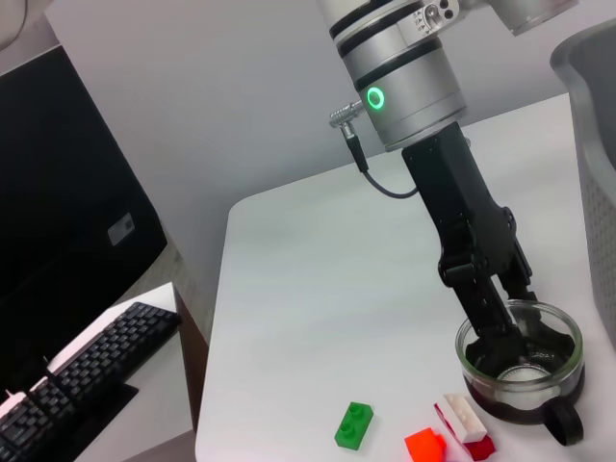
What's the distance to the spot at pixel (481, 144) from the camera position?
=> It's about 0.680 meters away.
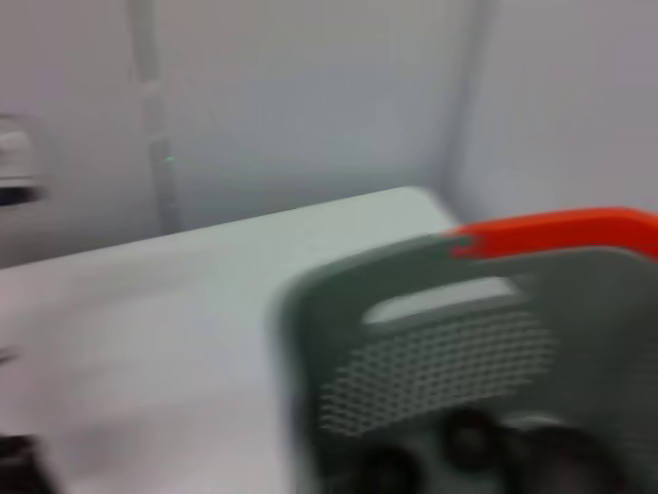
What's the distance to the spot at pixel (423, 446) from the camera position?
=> It's about 0.474 meters away.
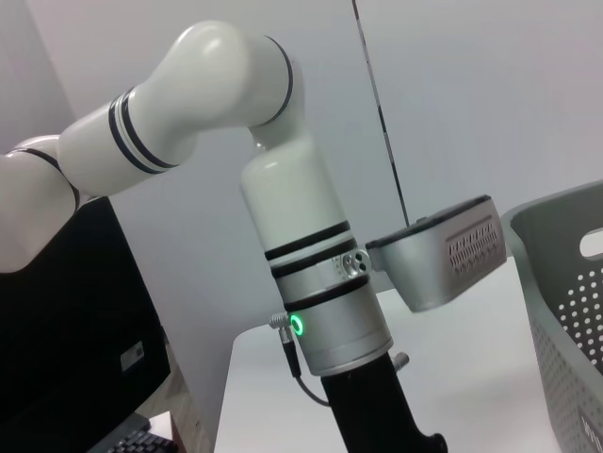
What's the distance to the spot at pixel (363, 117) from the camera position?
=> It's about 0.778 meters away.
